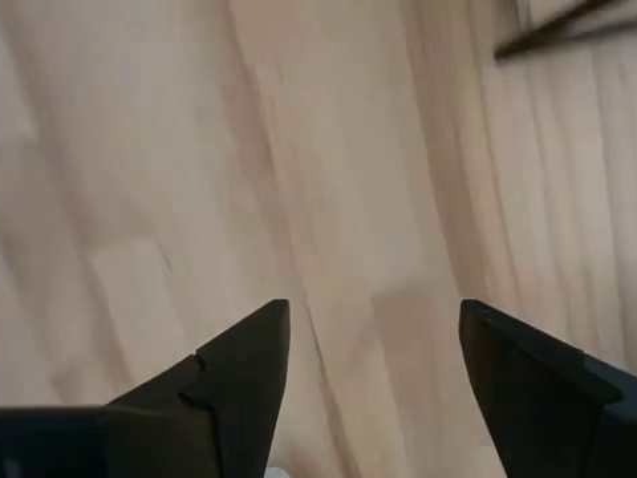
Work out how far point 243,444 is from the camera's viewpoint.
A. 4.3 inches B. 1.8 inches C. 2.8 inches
C
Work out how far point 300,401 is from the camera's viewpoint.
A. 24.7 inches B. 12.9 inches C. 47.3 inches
B
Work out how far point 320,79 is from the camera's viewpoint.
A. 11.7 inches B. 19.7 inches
A
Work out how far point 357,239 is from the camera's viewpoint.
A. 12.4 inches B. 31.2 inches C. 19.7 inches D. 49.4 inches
A
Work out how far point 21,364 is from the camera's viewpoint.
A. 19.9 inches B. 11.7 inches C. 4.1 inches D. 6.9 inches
B
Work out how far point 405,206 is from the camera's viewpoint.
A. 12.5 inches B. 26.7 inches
A
